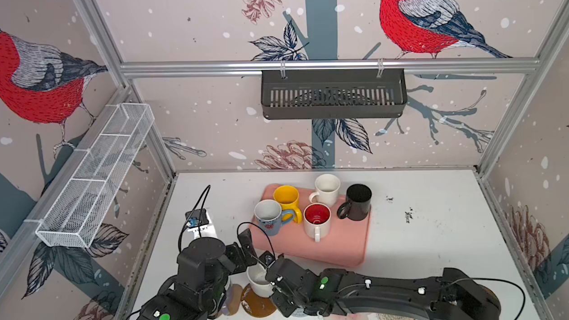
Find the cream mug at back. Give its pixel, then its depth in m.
(327, 185), 1.097 m
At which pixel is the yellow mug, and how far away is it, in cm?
(288, 196), 105.9 cm
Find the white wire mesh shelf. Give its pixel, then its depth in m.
(74, 218), 0.709 m
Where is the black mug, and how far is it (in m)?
(356, 205), 1.043 m
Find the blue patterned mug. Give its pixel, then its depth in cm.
(269, 227), 98.4 cm
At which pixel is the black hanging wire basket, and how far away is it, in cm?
(286, 95), 96.3 cm
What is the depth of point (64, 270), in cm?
75.9
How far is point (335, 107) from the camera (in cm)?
107.8
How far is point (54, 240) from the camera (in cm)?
66.7
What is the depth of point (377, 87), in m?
0.965
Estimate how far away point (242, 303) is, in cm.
90.1
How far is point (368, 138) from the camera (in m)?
1.190
